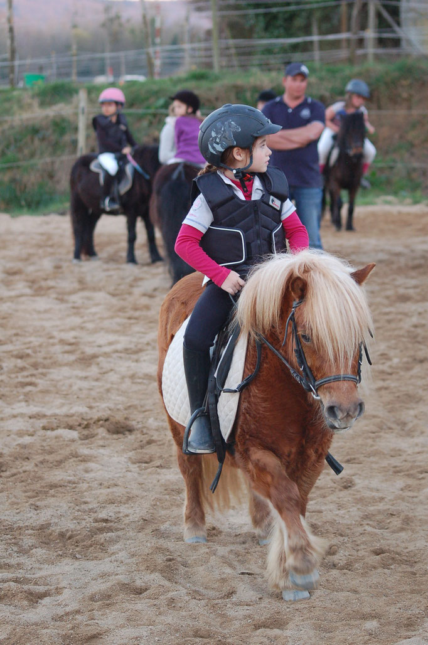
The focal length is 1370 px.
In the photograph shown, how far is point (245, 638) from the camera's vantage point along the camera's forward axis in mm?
5004

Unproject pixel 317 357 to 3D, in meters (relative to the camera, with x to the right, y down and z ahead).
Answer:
(0.37, 0.12, 4.91)

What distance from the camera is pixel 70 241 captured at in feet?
76.3

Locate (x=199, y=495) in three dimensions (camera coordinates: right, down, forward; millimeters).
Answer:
(-71, 875, 6930)

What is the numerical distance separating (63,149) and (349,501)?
2922 cm

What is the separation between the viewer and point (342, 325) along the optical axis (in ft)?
15.7

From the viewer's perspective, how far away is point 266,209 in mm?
6004

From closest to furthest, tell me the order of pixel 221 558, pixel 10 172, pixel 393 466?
pixel 221 558 → pixel 393 466 → pixel 10 172

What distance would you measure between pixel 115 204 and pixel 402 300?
18.3 feet

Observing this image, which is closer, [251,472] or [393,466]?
[251,472]

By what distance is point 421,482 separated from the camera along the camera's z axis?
7.77 m

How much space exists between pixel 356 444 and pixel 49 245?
47.3ft

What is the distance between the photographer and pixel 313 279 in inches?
198

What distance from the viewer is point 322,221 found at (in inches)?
1080

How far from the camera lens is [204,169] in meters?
6.21

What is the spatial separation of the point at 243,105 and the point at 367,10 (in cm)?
4557

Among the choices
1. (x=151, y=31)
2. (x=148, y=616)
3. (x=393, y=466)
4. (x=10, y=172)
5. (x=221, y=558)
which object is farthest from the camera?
(x=151, y=31)

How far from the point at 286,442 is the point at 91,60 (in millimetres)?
49922

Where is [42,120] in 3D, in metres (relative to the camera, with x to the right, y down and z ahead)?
(-4.51, -5.33, 36.22)

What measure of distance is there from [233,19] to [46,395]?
4332 cm

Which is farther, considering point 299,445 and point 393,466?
point 393,466

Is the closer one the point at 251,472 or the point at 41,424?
the point at 251,472

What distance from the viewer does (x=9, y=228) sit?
83.9ft
